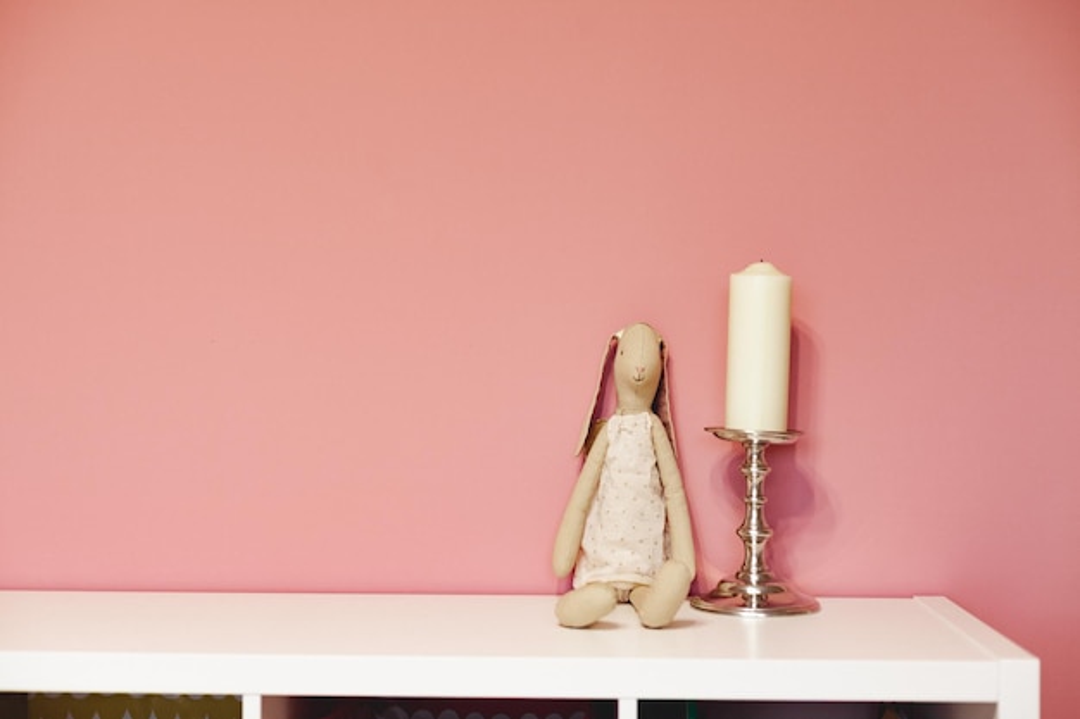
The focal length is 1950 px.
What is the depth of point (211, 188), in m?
2.059
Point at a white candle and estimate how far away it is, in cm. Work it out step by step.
Location: (758, 349)
Endpoints: (756, 430), (763, 262)
Size in the image = √((763 − 756)² + (430 − 262)²) = 168 px
Actual size ≈ 16.7 cm
Depth = focal length × actual size ÷ size in the image = 1950 × 16.7 ÷ 168 = 193.8 cm
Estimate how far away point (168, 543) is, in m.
2.059
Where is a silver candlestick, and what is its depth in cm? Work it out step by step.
Location: (754, 538)
Endpoints: (754, 431), (754, 616)
Size in the image = 616 − 431 = 185 px
Actual size ≈ 18.4 cm
Depth = focal length × actual size ÷ size in the image = 1950 × 18.4 ÷ 185 = 193.9 cm
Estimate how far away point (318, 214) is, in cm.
205.8
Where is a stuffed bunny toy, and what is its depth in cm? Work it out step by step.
Location: (628, 497)
Endpoints: (601, 618), (639, 325)
Size in the image = √((639 − 601)² + (618 − 325)²) = 295 px
Actual size ≈ 29.8 cm
Depth = focal length × actual size ÷ size in the image = 1950 × 29.8 ÷ 295 = 197.0 cm
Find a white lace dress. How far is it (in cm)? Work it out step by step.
Location: (625, 509)
Endpoints: (616, 585), (639, 412)
Size in the image = √((639 − 616)² + (585 − 412)²) = 175 px
Actual size ≈ 17.5 cm
Depth = focal length × actual size ÷ size in the image = 1950 × 17.5 ÷ 175 = 195.0 cm
